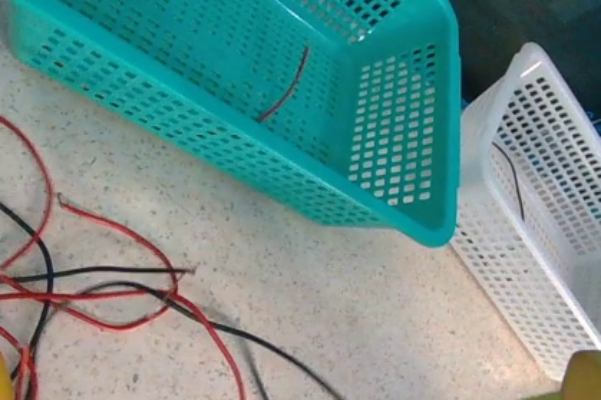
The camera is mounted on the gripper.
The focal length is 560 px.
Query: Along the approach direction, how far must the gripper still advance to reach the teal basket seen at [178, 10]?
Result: 0.38 m
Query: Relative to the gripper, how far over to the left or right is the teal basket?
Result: Left 0.08 m
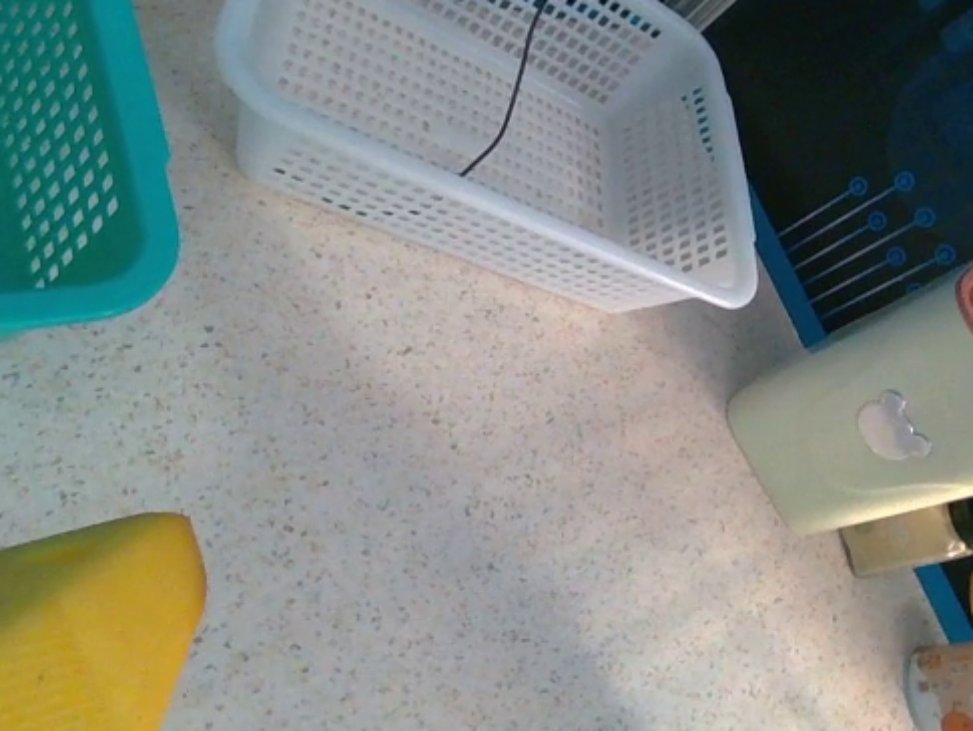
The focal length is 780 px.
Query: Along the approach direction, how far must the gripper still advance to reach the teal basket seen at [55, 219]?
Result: 0.23 m
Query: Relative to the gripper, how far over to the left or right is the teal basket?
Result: Left 0.22 m
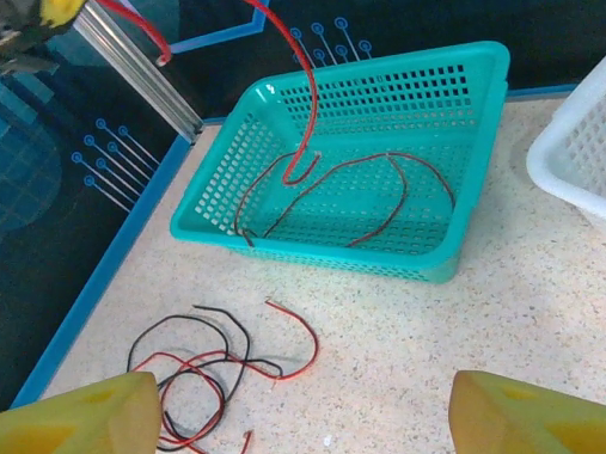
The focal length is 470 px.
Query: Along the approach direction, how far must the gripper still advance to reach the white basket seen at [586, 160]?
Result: 0.31 m
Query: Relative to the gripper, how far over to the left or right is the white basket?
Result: Right 0.24 m
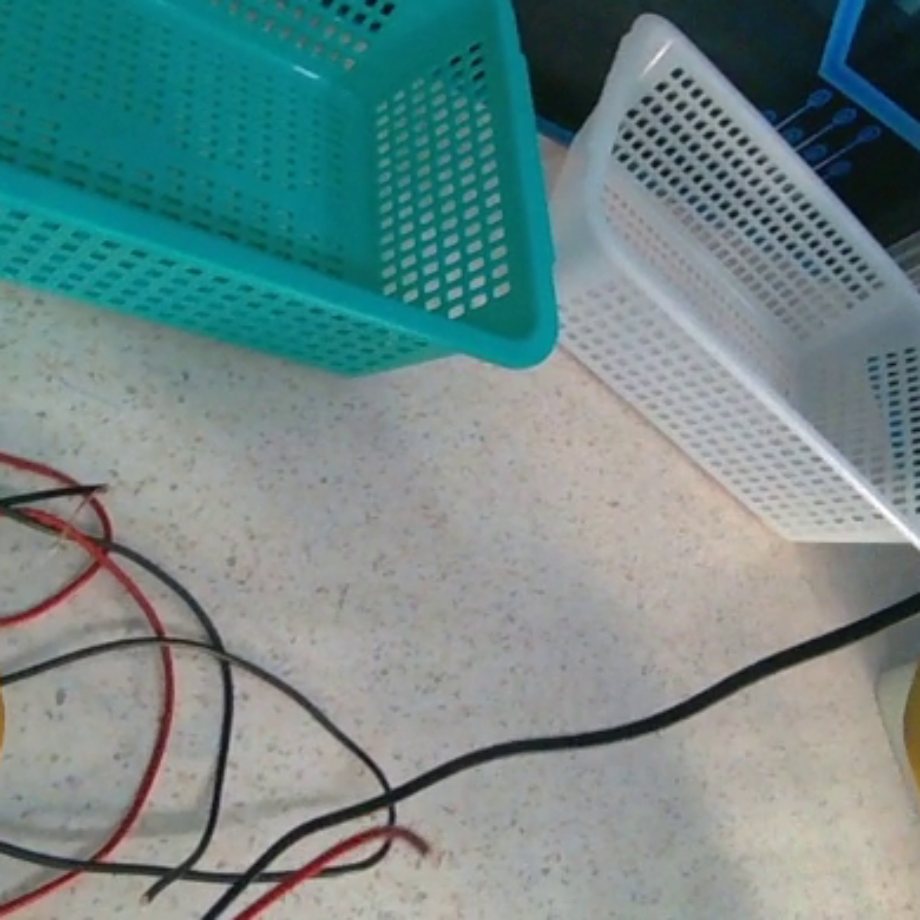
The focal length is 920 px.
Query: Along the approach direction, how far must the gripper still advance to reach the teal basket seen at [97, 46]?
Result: 0.40 m
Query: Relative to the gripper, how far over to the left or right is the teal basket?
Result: Left 0.17 m
